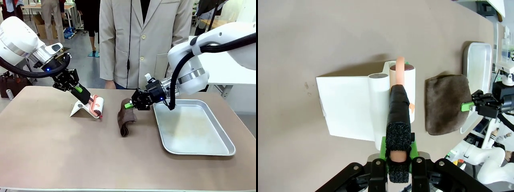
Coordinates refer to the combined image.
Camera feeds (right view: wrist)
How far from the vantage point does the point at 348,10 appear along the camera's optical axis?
7.60 inches

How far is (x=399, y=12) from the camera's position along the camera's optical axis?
0.246 meters

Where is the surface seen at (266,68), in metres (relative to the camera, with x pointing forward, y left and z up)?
(0.149, 0.166, 0.041)

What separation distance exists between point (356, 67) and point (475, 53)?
0.487 meters

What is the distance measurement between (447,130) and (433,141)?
0.088m

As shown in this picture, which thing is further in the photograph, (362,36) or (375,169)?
(362,36)

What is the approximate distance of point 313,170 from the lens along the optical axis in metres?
0.234

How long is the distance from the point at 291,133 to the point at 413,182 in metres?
0.205

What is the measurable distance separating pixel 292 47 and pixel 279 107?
3.47 inches

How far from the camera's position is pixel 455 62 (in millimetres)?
404

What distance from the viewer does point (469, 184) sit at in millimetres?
71

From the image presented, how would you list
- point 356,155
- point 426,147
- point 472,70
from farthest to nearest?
point 472,70 → point 426,147 → point 356,155

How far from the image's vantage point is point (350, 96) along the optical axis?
0.636ft

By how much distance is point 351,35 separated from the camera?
21.0 cm

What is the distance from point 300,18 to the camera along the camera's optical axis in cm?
15.6

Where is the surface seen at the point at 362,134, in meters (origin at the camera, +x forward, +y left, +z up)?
(0.215, 0.037, -0.055)

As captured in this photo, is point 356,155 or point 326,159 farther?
point 356,155
